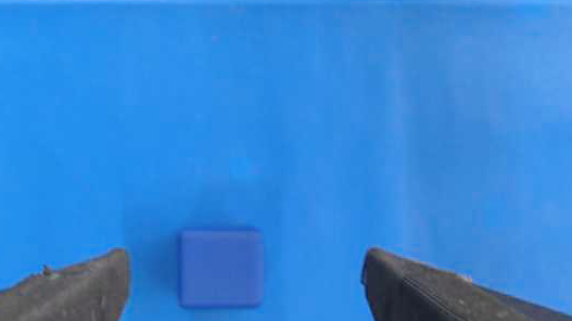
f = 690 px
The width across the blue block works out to 0.038 m.
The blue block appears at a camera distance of 0.308 m.
